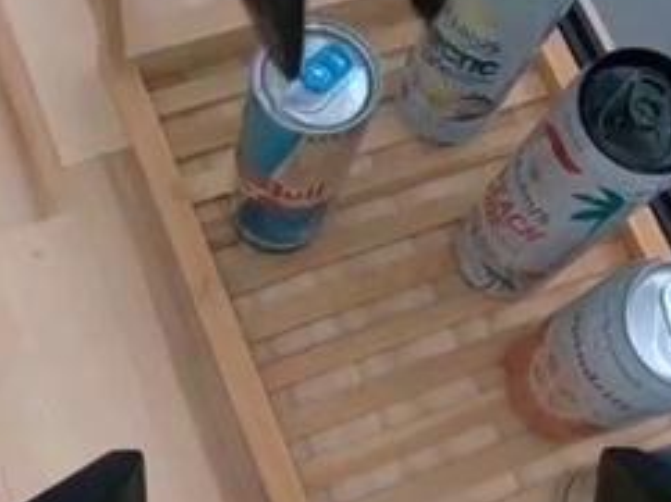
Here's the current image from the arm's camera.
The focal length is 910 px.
The horizontal direction the silver can at (x=500, y=15) must move in the image to reach the blue-bodied can at (x=309, y=112) is left.
The silver can at (x=500, y=15) is the target; the vertical direction the Spindrift can at (x=616, y=142) needs to travel in the image is up.
Moving the Spindrift can at (x=616, y=142) over to the blue-bodied can at (x=309, y=112) requires a horizontal shift in the frame to the left.
For the blue-bodied can at (x=309, y=112) versus the silver can at (x=500, y=15) in the camera frame, the vertical direction is down.
